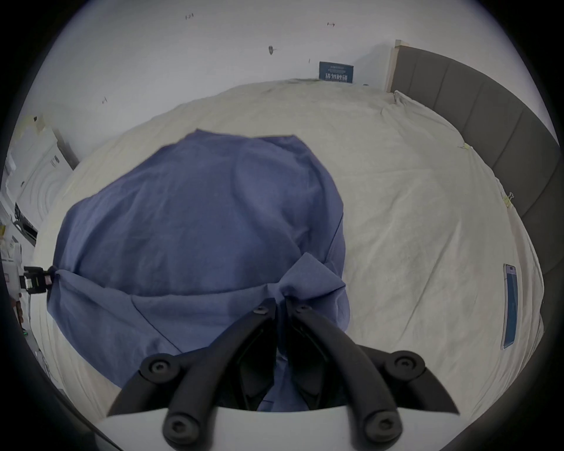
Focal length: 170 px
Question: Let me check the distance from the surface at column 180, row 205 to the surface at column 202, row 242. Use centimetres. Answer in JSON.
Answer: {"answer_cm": 6.0}

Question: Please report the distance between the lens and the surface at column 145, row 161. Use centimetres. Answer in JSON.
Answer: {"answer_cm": 22.7}

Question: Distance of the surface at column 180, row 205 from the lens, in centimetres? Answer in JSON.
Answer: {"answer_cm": 16.9}

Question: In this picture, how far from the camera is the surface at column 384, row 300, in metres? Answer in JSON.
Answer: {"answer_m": 0.123}

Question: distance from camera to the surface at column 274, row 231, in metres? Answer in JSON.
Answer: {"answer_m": 0.144}

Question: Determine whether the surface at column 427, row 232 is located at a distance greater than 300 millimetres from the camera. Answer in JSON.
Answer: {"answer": false}

